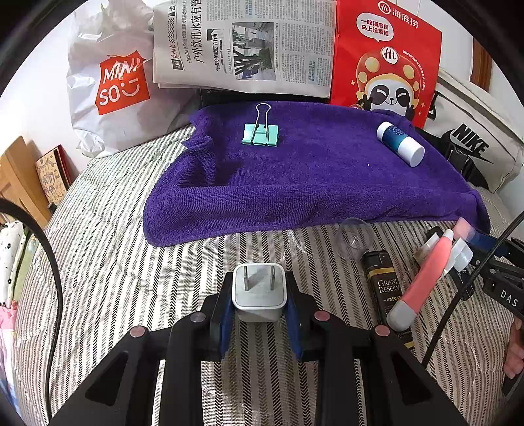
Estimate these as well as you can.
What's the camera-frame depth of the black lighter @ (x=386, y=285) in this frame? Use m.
Around 0.11 m
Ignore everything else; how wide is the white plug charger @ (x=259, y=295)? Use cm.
Around 3 cm
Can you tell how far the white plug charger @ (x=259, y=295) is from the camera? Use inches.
Around 4 in
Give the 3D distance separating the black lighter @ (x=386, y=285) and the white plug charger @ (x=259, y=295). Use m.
Around 0.09 m
